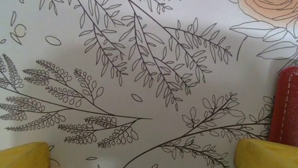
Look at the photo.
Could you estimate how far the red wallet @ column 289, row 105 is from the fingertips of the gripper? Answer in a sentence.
The gap from the gripper tips to the red wallet @ column 289, row 105 is around 65 millimeters.
